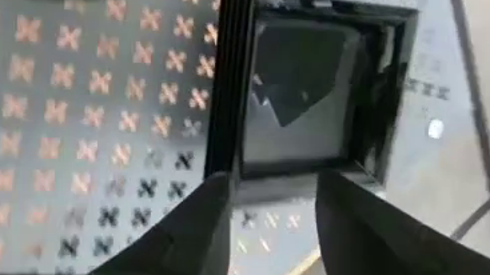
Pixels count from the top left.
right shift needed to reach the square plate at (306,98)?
yes

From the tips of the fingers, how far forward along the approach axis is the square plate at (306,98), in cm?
4.9 cm

